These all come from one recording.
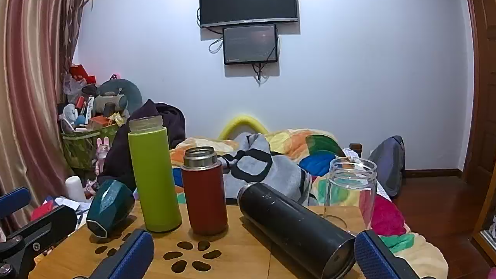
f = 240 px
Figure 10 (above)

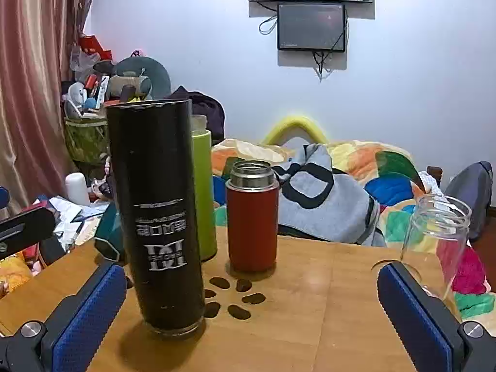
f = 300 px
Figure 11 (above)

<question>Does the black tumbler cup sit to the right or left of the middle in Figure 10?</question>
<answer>right</answer>
